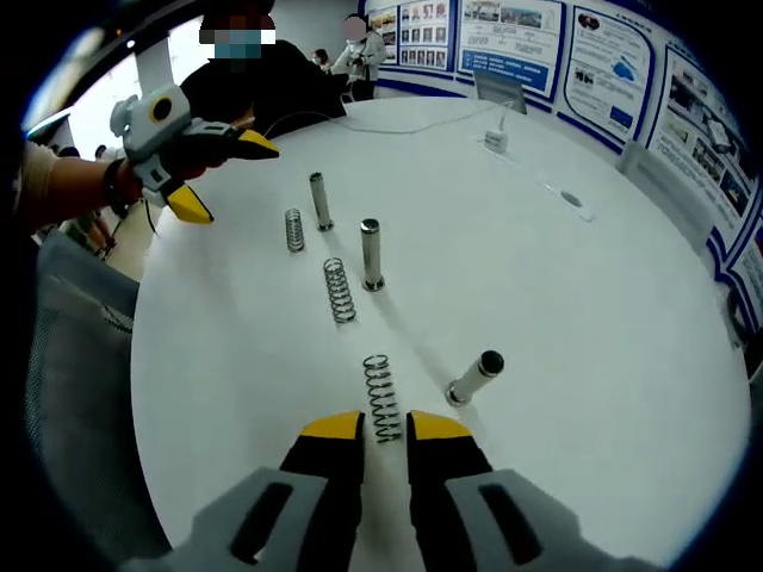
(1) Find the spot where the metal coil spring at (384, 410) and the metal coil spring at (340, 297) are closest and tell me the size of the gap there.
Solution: 1.2 inches.
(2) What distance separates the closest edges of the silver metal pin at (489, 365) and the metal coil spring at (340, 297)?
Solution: 3.0 inches.
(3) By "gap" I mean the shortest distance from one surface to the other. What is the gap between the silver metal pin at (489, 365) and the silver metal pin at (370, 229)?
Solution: 3.3 inches.
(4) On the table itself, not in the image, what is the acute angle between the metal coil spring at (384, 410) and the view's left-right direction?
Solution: 79 deg.
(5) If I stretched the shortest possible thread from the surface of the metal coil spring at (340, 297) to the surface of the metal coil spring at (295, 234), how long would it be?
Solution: 1.2 inches.
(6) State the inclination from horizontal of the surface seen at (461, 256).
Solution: 0 deg.
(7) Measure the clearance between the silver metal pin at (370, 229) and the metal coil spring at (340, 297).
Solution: 0.4 inches.
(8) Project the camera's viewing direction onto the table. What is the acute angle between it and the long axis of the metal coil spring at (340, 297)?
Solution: 16 deg.
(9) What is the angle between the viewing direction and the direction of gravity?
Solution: 38 deg.
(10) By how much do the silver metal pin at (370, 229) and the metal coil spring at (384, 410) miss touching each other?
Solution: 2.0 inches.
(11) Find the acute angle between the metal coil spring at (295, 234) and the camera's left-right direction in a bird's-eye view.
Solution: 71 deg.
